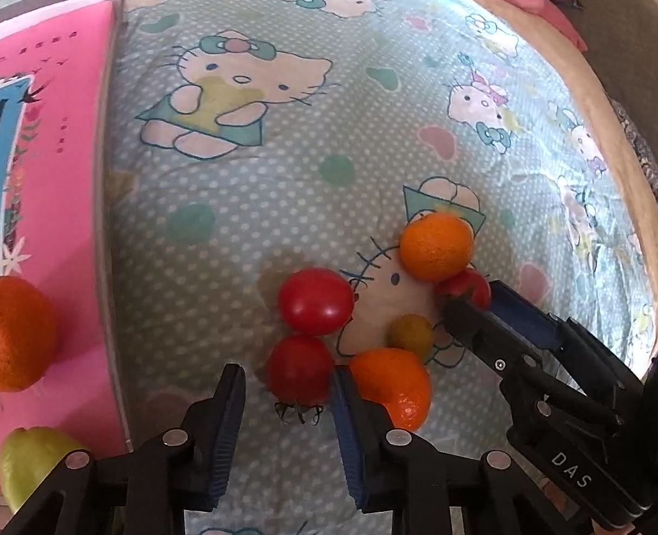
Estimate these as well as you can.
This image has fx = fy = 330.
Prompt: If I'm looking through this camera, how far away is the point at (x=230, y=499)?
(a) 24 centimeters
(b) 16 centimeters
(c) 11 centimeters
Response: c

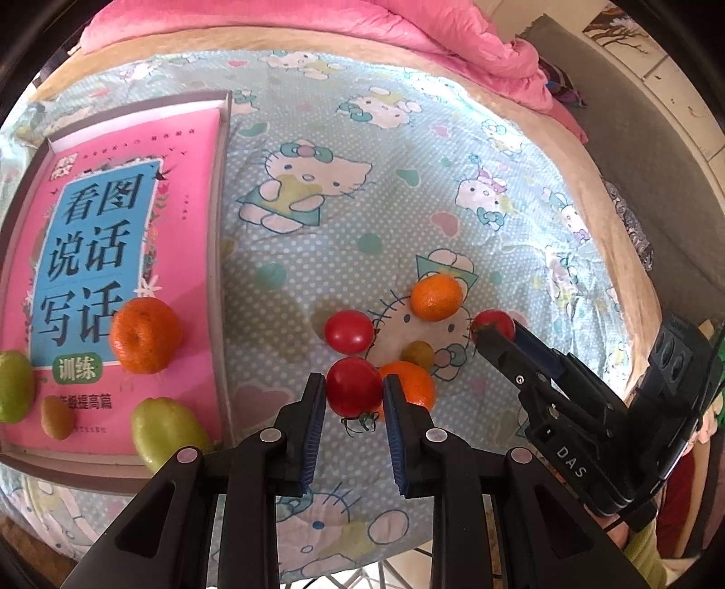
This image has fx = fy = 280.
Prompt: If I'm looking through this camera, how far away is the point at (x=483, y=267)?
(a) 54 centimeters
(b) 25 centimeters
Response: b

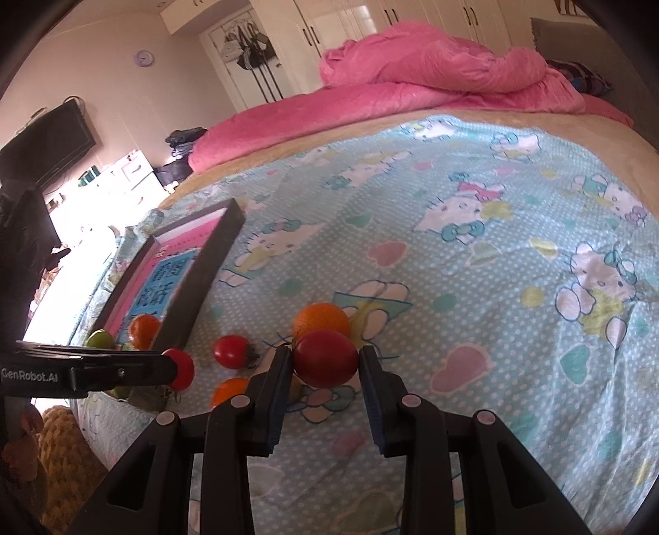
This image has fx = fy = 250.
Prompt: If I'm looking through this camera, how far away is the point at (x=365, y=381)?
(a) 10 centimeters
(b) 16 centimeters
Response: a

